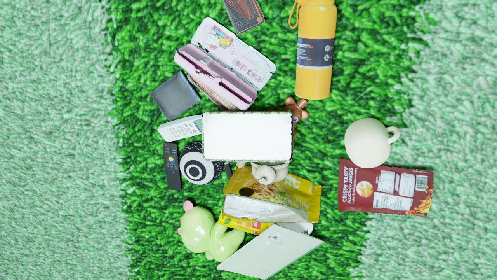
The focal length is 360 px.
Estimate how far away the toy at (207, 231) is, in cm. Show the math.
Edges: (183, 204), (243, 241)
Actual size ≈ 19.8 cm
Size in the image = sqrt((243 - 183)^2 + (241 - 204)^2) = 70 px
Distance from the camera = focal length * actual size / size in the image = 360 * 19.8 / 70 = 101.8 cm
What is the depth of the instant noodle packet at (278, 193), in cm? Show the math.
Edges: (228, 180), (319, 209)
Actual size ≈ 23.0 cm
Size in the image = sqrt((319 - 228)^2 + (209 - 180)^2) = 96 px
Distance from the camera = focal length * actual size / size in the image = 360 * 23.0 / 96 = 86.2 cm
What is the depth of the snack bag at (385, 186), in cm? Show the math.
Edges: (338, 184), (432, 190)
Actual size ≈ 22.4 cm
Size in the image = sqrt((432 - 338)^2 + (190 - 184)^2) = 94 px
Distance from the camera = focal length * actual size / size in the image = 360 * 22.4 / 94 = 85.8 cm
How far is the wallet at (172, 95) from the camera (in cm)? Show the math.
Edges: (159, 108), (191, 85)
Actual size ≈ 10.0 cm
Size in the image = sqrt((191 - 159)^2 + (108 - 85)^2) = 39 px
Distance from the camera = focal length * actual size / size in the image = 360 * 10.0 / 39 = 92.3 cm
